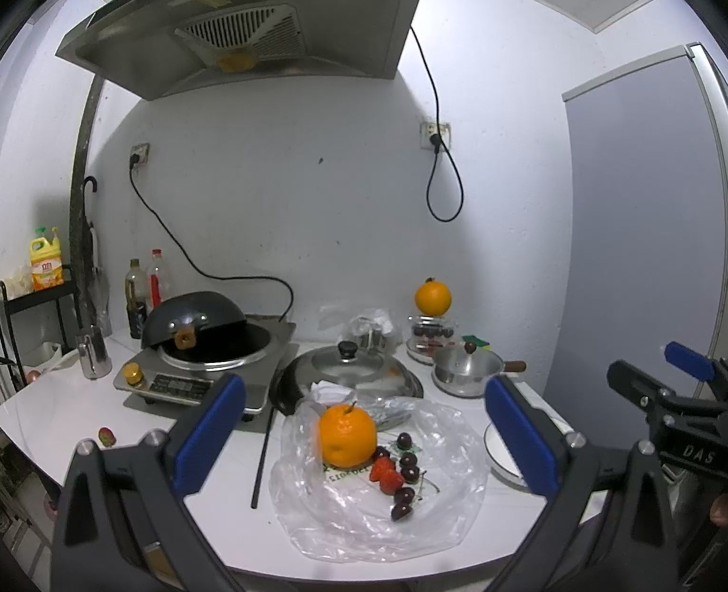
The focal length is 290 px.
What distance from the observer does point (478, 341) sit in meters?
0.834

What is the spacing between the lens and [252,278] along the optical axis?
32.15 inches

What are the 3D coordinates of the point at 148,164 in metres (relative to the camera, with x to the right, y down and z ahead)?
(-0.739, -0.451, 0.712)

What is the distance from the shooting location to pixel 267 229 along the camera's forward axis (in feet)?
2.602

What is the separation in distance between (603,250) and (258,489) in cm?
82.9

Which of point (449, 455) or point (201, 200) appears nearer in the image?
point (449, 455)

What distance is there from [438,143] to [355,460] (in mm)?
811

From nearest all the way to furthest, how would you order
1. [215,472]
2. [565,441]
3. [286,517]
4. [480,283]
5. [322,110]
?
[565,441]
[286,517]
[215,472]
[322,110]
[480,283]

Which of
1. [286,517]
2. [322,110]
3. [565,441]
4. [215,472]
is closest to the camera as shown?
[565,441]

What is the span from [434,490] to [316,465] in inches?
6.59

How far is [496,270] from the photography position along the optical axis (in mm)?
850

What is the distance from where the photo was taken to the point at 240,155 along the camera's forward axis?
0.739 meters

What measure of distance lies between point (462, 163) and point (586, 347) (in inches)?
24.89

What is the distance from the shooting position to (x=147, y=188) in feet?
2.396

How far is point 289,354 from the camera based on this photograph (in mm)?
759

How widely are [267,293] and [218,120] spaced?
583 mm

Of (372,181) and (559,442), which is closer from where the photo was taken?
(559,442)

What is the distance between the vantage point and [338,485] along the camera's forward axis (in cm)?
33.6

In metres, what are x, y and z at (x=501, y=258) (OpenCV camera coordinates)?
(0.435, -0.119, 0.843)

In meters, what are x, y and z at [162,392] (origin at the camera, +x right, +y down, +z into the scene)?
(-0.350, 0.168, 0.394)

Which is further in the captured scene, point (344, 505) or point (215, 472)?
point (215, 472)

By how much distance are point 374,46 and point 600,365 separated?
0.968 m

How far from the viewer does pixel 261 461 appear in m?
0.364
